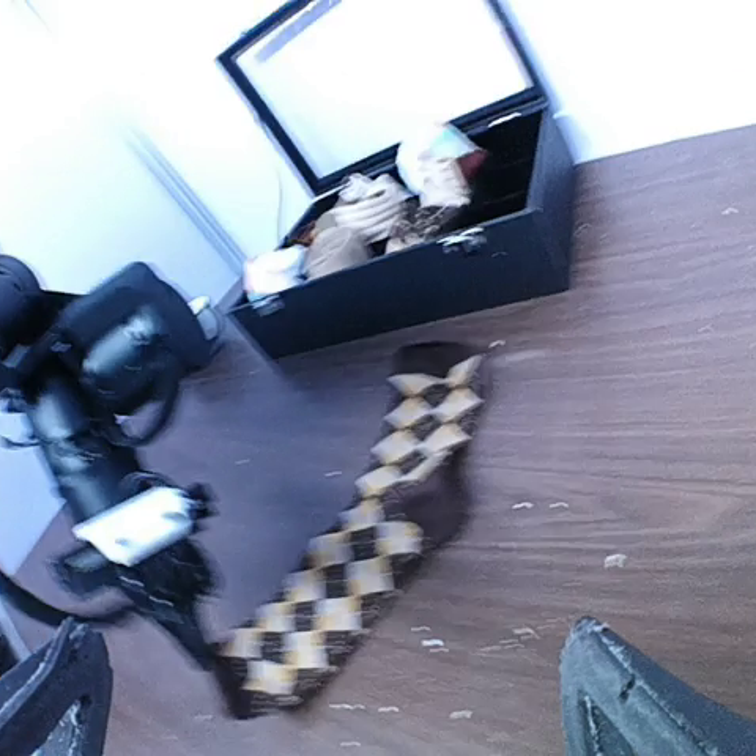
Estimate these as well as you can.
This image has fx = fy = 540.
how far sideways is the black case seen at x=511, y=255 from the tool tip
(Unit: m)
right 0.137

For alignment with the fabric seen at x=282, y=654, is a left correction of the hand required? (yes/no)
Yes.

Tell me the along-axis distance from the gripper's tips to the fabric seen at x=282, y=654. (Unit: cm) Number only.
13.3

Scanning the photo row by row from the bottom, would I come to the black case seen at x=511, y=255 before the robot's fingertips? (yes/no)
No.

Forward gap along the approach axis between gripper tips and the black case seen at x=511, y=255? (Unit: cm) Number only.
32.1

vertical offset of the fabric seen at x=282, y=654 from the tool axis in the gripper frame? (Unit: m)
down 0.179

